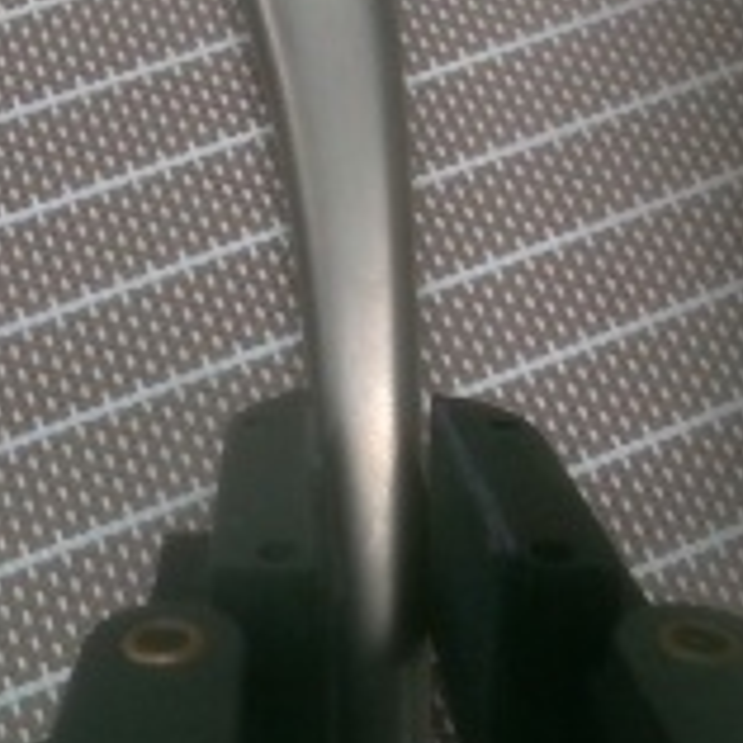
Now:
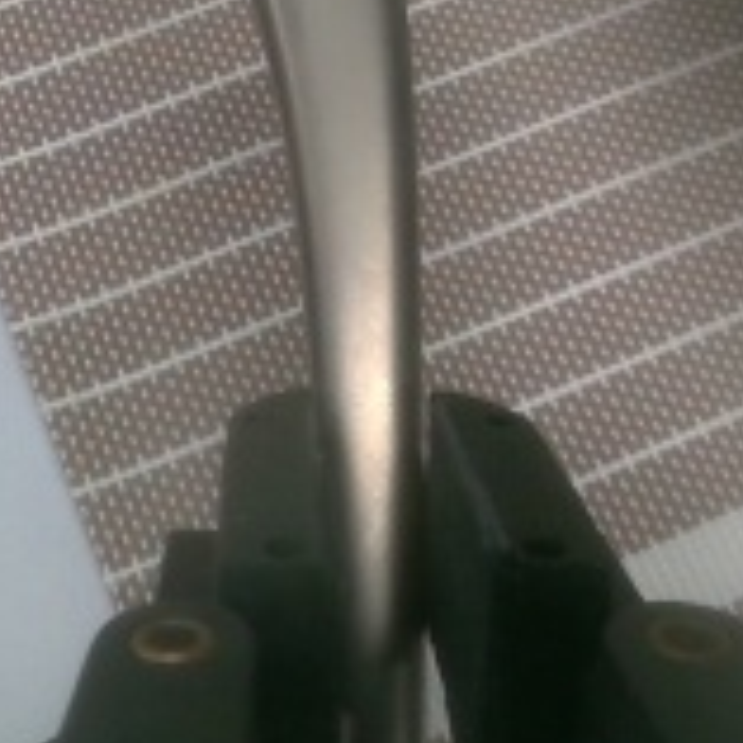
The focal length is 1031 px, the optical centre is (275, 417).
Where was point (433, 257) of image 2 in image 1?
hidden
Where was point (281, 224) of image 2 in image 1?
hidden
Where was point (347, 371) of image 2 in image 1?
moved
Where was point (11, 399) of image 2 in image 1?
out of view
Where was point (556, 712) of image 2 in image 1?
on the gripper
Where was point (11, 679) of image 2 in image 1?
out of view
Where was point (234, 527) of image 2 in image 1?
on the gripper
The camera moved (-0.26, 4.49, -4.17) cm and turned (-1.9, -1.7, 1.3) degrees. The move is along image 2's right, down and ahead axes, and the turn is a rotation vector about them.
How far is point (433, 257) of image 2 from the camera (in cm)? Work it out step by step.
In image 1: hidden, so can't triangulate
Estimated depth ≈ 14.9 cm
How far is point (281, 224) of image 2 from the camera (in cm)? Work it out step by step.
In image 1: hidden, so can't triangulate
Estimated depth ≈ 15.0 cm
